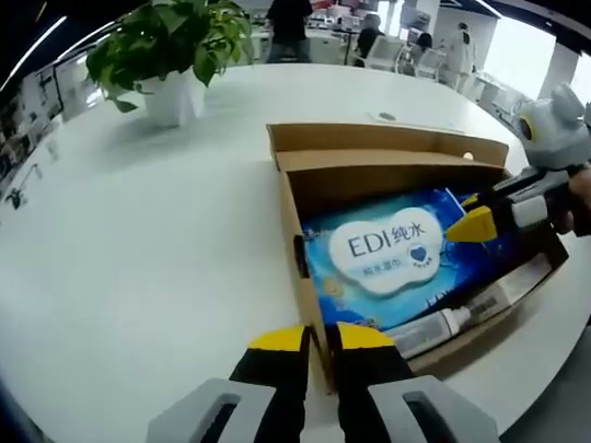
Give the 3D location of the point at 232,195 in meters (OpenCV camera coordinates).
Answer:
(-0.081, -0.033, 0.287)

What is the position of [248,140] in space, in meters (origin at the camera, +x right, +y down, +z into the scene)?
(-0.082, -0.138, 0.376)

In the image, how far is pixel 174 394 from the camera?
0.136 metres

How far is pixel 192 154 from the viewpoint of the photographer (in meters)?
0.352

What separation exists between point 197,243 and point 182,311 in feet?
0.255

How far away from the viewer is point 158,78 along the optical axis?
0.308 m

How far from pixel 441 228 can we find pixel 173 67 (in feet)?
1.575

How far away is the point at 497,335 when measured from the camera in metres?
0.155

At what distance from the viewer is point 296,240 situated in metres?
0.141

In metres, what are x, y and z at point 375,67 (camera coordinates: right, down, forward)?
(0.861, -1.770, 2.091)

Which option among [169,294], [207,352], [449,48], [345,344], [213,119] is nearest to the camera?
[345,344]

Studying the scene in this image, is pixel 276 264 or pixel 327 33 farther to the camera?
pixel 327 33

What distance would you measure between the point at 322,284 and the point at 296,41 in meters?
2.854

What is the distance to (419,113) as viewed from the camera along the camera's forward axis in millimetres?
517

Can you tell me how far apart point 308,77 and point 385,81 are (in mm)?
308

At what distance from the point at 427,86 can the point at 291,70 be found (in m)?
0.601

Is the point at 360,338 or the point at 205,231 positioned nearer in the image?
the point at 360,338

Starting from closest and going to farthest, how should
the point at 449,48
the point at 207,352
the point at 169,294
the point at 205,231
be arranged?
the point at 207,352 < the point at 169,294 < the point at 205,231 < the point at 449,48

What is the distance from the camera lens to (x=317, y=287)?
0.174 m

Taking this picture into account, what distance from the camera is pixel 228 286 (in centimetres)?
20.8

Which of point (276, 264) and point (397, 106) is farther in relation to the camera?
point (397, 106)

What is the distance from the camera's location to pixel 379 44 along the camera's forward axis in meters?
1.814

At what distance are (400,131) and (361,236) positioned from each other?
23.2cm
